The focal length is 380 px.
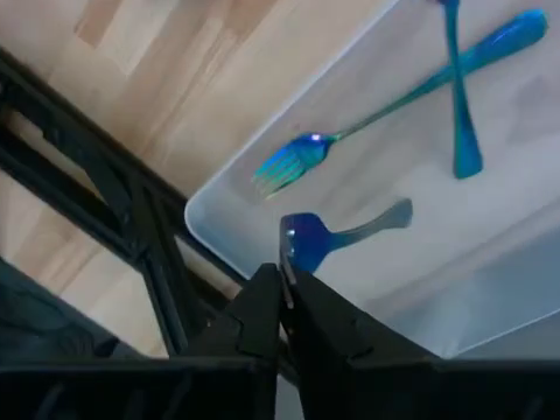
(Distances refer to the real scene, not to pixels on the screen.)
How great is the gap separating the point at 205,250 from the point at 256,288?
218 mm

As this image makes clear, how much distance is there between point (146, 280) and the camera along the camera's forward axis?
237mm

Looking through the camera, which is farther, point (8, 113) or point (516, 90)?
point (8, 113)

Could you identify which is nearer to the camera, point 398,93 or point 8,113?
point 398,93

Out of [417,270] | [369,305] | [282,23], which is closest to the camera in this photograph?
[282,23]

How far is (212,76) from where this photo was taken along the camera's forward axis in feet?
0.791

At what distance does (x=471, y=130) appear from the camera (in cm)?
24.3

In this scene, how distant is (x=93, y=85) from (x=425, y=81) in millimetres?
215

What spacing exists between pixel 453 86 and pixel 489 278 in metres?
0.151

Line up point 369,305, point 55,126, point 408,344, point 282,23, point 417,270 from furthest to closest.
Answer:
1. point 369,305
2. point 417,270
3. point 55,126
4. point 282,23
5. point 408,344

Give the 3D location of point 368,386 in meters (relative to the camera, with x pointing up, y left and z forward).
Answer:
(-0.023, -0.012, 0.051)

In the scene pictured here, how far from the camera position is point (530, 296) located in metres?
0.302

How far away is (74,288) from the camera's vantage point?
360 mm

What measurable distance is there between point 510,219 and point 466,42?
12.5cm

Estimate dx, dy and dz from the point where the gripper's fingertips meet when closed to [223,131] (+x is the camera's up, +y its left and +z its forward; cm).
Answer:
(7.4, 4.0, 15.0)

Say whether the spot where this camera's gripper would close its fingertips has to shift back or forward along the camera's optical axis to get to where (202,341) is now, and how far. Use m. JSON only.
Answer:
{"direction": "back", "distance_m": 0.048}

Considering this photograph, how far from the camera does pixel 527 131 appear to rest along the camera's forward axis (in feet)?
0.790

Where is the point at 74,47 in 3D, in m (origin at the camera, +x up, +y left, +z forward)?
(0.108, 0.136, 0.238)

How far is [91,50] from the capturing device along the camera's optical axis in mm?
239

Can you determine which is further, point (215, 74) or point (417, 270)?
point (417, 270)

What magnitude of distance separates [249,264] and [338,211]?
85 millimetres

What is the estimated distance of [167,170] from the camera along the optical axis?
0.279 m

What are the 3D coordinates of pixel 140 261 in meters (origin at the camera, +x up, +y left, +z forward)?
(-0.034, 0.092, 0.243)

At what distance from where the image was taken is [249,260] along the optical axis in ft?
1.016

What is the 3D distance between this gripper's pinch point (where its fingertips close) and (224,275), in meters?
0.220

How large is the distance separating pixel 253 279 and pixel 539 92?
8.78 inches

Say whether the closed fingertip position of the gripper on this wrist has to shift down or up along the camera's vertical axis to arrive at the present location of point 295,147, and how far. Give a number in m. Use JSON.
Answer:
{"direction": "up", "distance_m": 0.062}
